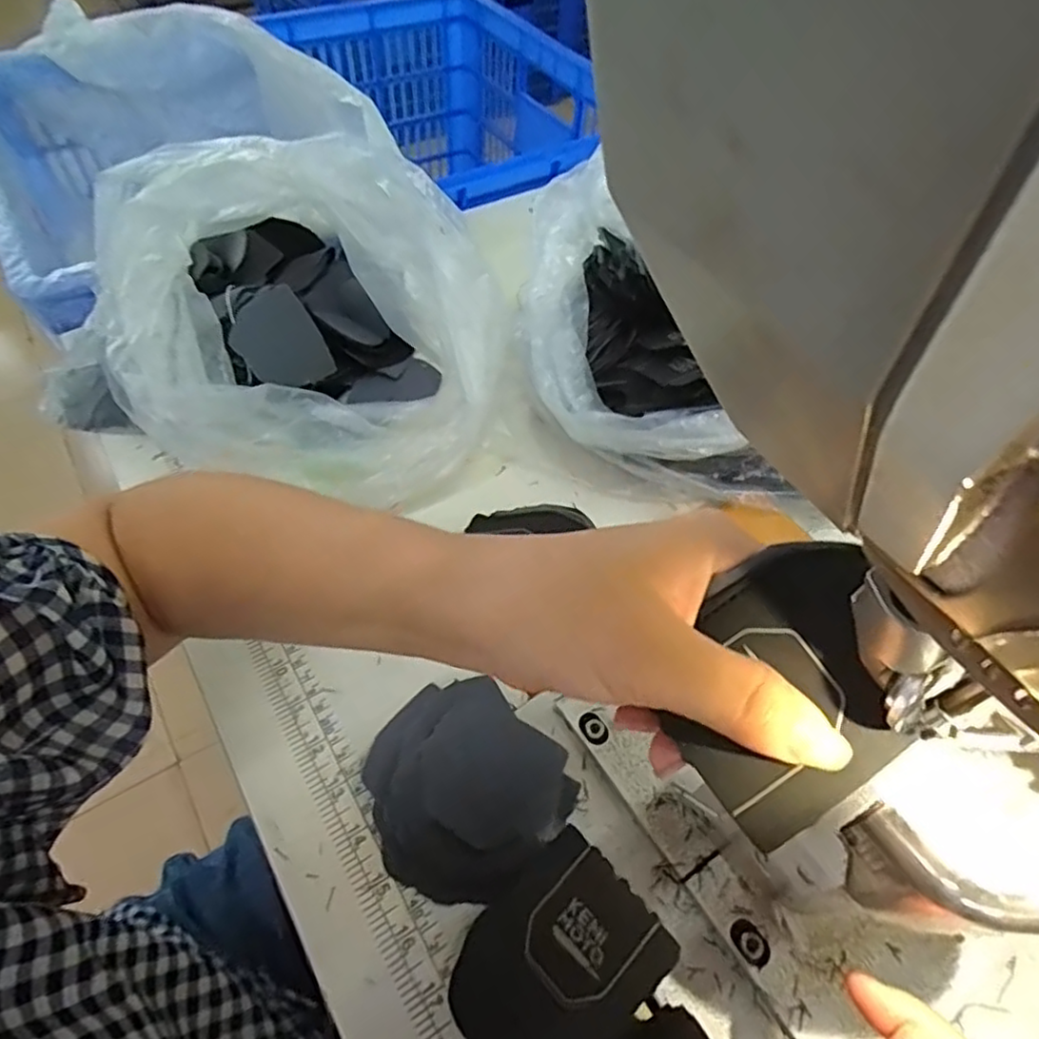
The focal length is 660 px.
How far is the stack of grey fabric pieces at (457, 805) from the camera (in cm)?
32.7
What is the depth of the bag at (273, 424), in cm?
43.0
